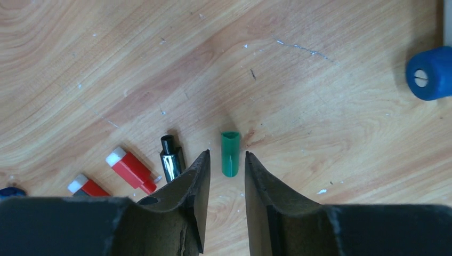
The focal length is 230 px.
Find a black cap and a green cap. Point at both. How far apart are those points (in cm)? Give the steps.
Black cap: pixel (170, 160), depth ≈ 15.6 cm
Green cap: pixel (230, 153), depth ≈ 15.3 cm
Gap in the image plane ≈ 4.1 cm
Depth gap = 15.6 - 15.3 = 0.3 cm
Distance = √(gap in the image plane² + depth gap²) = √(4.1² + 0.3²) = 4.1 cm
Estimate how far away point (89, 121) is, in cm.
15.9
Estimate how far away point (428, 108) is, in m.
0.145
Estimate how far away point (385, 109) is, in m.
0.147
